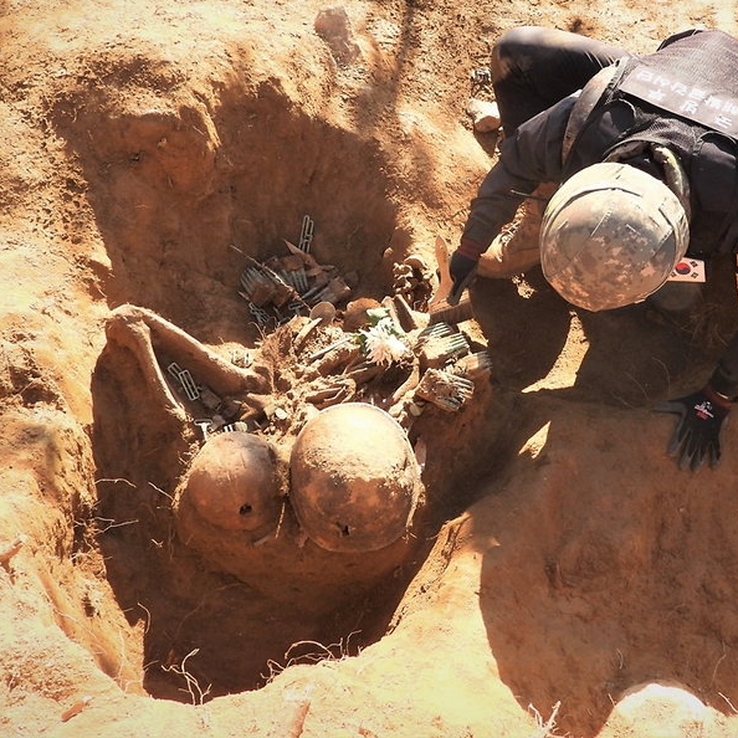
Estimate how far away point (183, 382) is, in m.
3.986
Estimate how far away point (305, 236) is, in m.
4.738
